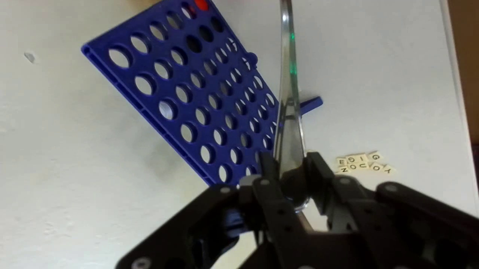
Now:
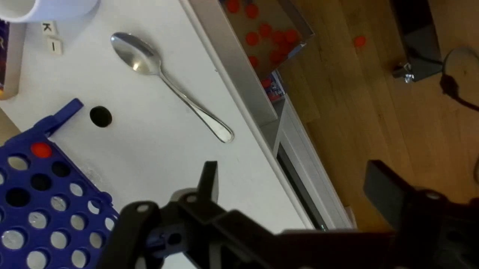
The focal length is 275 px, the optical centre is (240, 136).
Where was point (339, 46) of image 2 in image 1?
out of view
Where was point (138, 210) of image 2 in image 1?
on the gripper
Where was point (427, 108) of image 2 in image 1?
out of view
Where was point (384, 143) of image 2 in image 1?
out of view
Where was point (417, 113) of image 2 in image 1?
out of view
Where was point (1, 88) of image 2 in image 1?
out of view
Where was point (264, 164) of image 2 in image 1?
[439, 30]
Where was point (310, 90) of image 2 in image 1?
out of view
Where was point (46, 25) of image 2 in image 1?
out of view
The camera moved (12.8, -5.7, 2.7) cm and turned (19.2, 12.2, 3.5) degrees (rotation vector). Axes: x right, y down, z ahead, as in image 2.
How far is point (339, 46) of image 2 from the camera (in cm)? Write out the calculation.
Match in image 1: out of view, so can't triangulate
Depth by eye: about 97.6 cm
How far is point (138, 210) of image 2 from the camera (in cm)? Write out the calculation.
Match in image 1: it moves with the camera, so can't triangulate
Depth by eye: about 10.4 cm
